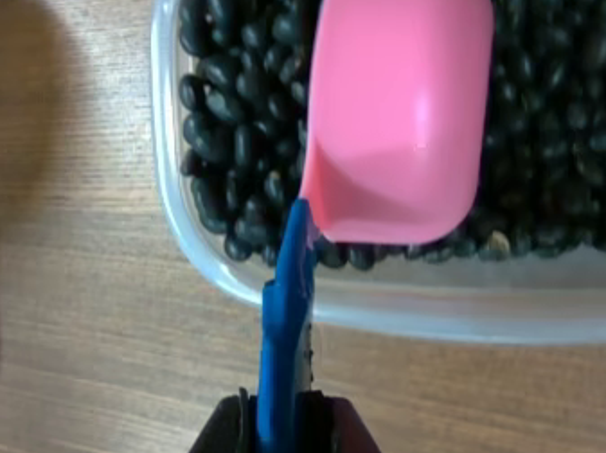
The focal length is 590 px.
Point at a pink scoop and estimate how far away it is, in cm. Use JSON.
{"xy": [400, 60], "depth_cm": 12.4}
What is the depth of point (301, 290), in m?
0.089
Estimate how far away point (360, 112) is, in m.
0.126
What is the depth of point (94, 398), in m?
0.284
